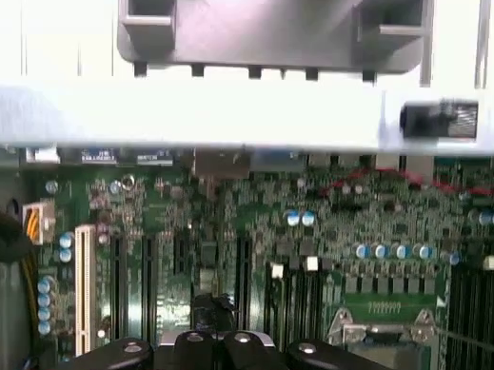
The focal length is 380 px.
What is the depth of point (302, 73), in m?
0.259
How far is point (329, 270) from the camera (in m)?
0.249
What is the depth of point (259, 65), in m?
0.256
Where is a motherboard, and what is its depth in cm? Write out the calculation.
Location: (335, 248)
Endpoints: (38, 260), (452, 271)
Size in the image = √((452 - 38)² + (271 - 260)²) = 414 px
Real size ≈ 27.5 cm
Distance = focal length × real size / size in the image = 380 × 27.5 / 414 = 25.2 cm
